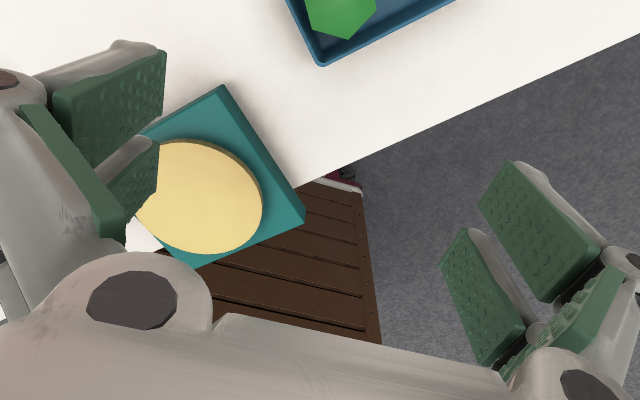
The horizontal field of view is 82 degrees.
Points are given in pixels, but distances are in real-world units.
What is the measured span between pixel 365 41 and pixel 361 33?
0.104 feet

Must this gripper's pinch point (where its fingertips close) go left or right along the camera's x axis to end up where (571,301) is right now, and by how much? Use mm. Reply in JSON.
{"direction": "right", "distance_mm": 58}

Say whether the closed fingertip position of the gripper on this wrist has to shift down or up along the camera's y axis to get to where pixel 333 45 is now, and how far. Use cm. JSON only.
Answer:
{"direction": "up", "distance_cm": 10.8}

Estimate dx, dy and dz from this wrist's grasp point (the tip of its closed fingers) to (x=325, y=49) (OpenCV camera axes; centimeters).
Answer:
(0.3, -10.6, 15.1)

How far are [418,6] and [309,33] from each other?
0.08 meters

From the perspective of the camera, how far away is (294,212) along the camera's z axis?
33.7 cm

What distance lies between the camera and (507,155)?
1.14 metres

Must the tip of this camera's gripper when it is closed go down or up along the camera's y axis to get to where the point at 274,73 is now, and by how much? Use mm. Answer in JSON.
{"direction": "up", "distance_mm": 93}

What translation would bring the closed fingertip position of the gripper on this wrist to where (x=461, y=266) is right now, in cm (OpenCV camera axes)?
(5.0, 3.3, 0.5)

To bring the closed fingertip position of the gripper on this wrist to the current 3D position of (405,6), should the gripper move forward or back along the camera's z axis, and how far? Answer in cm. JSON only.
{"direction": "forward", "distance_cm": 13.5}

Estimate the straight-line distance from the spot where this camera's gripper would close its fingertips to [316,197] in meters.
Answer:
0.83

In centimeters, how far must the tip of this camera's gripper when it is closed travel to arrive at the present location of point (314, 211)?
76.8

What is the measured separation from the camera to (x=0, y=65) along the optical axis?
0.30m

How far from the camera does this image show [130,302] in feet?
0.12

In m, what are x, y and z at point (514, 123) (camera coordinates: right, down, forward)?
(0.574, -0.226, 1.081)

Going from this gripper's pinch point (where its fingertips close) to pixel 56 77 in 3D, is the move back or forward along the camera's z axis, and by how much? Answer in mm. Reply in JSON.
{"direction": "back", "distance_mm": 55}

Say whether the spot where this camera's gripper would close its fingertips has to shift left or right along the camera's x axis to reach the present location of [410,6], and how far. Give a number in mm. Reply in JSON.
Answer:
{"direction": "right", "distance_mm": 63}

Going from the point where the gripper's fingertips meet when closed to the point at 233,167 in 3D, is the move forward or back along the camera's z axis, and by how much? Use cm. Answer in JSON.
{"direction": "forward", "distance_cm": 16.9}

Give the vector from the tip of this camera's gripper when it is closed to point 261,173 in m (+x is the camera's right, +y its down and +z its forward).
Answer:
(-0.052, -0.014, 0.187)
